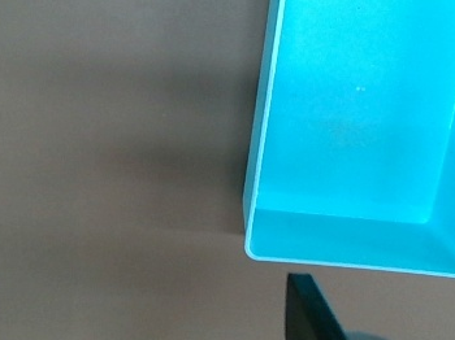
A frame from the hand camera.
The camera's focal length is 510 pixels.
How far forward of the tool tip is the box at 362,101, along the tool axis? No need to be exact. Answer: 39 cm.
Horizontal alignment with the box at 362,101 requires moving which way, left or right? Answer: Right.
